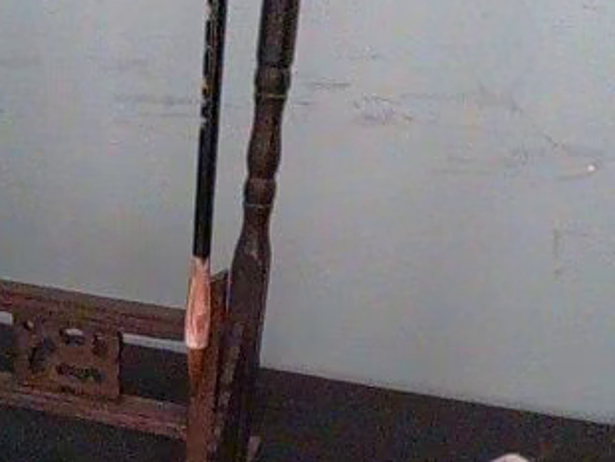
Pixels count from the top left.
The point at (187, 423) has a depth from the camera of 32.4 cm.
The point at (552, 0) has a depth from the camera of 41.5 cm.
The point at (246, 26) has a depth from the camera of 44.3 cm.
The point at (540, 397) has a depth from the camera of 48.6 cm.
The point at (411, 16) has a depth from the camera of 42.8 cm.
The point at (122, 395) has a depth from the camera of 33.7 cm.
